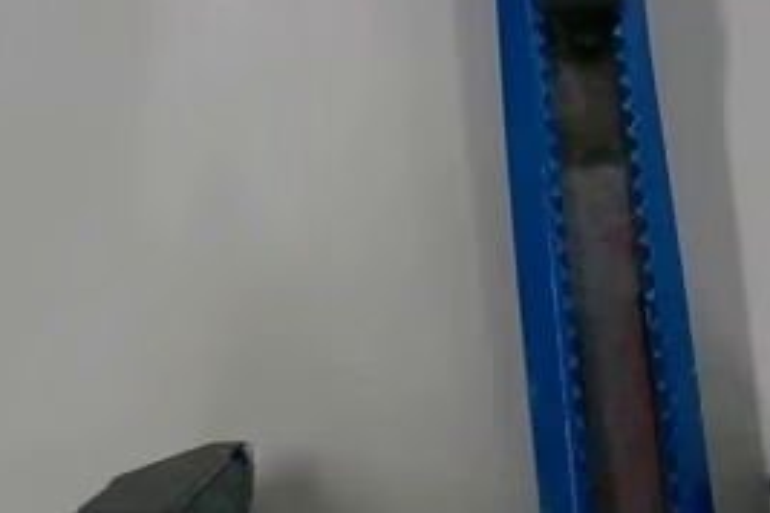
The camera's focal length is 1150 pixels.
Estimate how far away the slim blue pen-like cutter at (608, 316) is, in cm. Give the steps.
Actual size ≈ 1.4 cm
Endpoints: (523, 326), (684, 308)
Size in the image = sqrt((684 - 523)^2 + (326 - 308)^2) = 162 px
Depth = focal length * actual size / size in the image = 1150 * 1.4 / 162 = 9.9 cm
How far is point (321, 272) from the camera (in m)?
0.110
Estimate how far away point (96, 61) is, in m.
0.117
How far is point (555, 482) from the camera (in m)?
0.099
